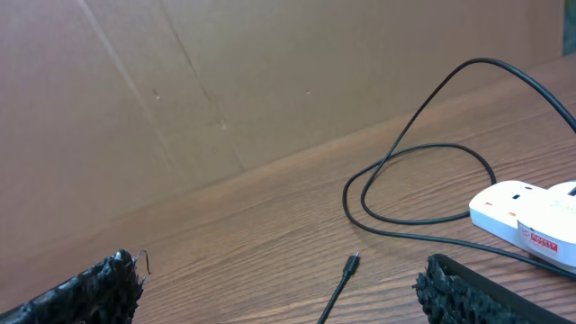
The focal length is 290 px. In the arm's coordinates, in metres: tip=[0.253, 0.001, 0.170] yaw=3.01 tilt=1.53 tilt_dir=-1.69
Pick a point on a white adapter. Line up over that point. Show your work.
White adapter: pixel (525, 212)
Going straight down, the gripper lands: below the image
Gap right in the image ≈ 0.162 m
Gap up in the image ≈ 0.135 m
Image right, in the arm's axes = (cos(yaw), sin(yaw)) = (cos(3.01), sin(3.01)) = (-0.991, 0.131)
Image up, in the arm's axes = (-sin(yaw), cos(yaw)) = (-0.131, -0.991)
Move = gap right · image right + gap up · image up = 0.162 · (-0.991, 0.131) + 0.135 · (-0.131, -0.991) = (-0.178, -0.113) m
Goal = tip + move = (0.253, 0.001) + (-0.178, -0.113) = (0.075, -0.112) m
Distance to move = √((-0.178)² + (-0.113)²) = 0.211 m
Lined up before the move (within 0.02 m)? 0.211 ≥ 0.02, so no
